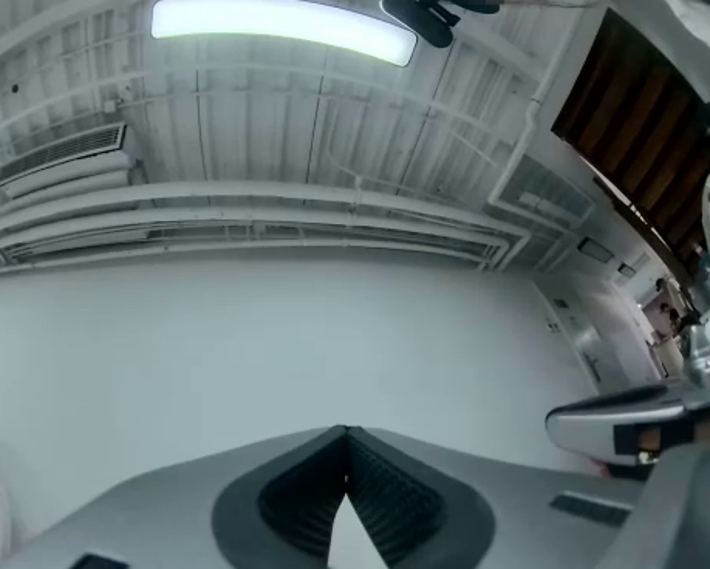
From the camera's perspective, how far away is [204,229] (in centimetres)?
153.3

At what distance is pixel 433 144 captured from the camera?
1.620 metres

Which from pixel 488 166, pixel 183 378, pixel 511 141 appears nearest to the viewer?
pixel 183 378

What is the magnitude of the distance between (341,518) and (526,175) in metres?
2.886

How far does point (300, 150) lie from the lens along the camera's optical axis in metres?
1.483

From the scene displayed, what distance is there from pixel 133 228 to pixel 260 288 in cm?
103.4

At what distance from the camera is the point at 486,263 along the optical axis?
2.176 metres

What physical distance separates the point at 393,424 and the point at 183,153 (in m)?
2.066

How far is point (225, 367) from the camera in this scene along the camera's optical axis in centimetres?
98.3

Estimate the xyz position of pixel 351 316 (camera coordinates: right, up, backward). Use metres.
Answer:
(-0.018, -0.192, -1.403)

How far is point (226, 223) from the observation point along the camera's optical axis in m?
1.446

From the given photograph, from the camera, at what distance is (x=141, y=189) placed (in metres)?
1.029

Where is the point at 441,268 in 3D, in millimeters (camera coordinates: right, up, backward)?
(769, 153, -2034)

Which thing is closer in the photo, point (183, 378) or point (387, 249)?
point (183, 378)

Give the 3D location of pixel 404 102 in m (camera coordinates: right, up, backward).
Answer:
(0.334, 1.213, -1.366)

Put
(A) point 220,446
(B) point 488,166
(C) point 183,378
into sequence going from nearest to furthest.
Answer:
(A) point 220,446, (C) point 183,378, (B) point 488,166

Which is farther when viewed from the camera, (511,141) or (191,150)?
(511,141)

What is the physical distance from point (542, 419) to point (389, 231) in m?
1.797

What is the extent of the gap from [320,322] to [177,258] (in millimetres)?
1111

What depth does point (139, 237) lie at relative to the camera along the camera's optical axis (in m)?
1.296

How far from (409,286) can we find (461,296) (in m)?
0.484

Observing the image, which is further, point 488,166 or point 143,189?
point 488,166

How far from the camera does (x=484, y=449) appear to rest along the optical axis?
3.237 feet
